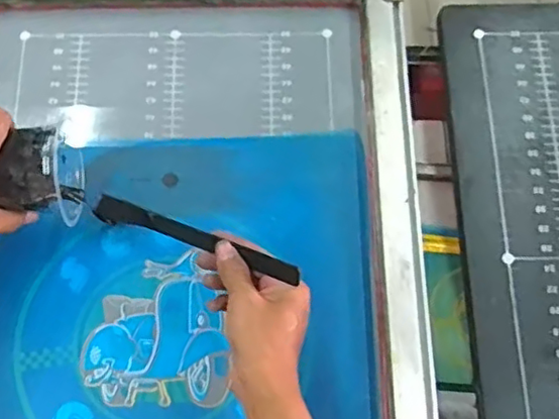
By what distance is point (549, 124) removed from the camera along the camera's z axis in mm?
660

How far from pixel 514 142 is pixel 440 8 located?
177 mm

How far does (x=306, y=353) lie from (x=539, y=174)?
11.47 inches

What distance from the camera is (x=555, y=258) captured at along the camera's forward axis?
59.3cm

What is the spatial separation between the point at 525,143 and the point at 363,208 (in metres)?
0.182

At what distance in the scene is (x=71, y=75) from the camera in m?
0.653

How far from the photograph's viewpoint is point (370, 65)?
2.143ft

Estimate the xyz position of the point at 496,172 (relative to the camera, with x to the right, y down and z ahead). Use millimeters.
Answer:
(211, -32, 634)

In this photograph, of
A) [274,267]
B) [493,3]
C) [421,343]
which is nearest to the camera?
[274,267]

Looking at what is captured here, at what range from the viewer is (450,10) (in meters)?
0.721

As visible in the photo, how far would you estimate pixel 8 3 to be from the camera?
687 millimetres

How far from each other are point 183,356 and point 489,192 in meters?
0.337

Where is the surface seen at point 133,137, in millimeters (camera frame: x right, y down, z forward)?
(-149, -69, 625)

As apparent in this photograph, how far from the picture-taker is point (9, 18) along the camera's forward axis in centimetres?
68.0

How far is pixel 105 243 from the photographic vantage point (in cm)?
57.1

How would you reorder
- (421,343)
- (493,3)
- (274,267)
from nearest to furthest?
1. (274,267)
2. (421,343)
3. (493,3)

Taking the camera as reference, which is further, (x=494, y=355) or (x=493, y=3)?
(x=493, y=3)

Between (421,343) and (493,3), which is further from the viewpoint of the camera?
(493,3)

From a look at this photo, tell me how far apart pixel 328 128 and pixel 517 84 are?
206mm

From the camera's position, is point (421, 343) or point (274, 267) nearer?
point (274, 267)

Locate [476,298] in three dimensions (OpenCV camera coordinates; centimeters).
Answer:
(17.9, 8.4, 57.0)

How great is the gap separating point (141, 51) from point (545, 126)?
421 mm

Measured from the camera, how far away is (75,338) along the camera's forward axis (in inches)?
20.88
